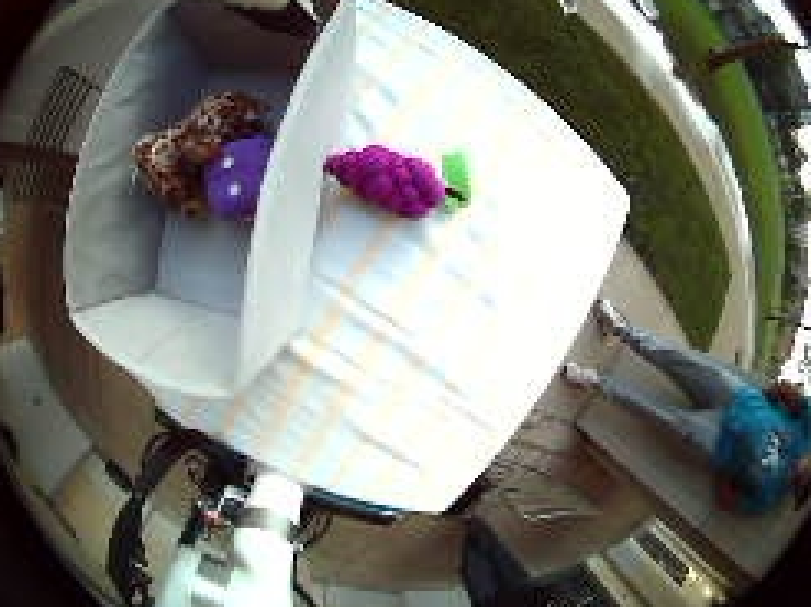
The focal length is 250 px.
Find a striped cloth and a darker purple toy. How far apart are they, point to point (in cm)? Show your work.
Striped cloth: at (446, 318), depth ≈ 31.9 cm
Darker purple toy: at (400, 183), depth ≈ 23.5 cm
Gap in the image plane ≈ 15.8 cm
Depth gap = 31.9 − 23.5 = 8.4 cm
Distance = √(gap in the image plane² + depth gap²) = √(15.8² + 8.4²) = 17.9 cm
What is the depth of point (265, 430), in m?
0.287
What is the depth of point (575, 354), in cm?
126.8
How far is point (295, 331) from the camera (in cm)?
25.8
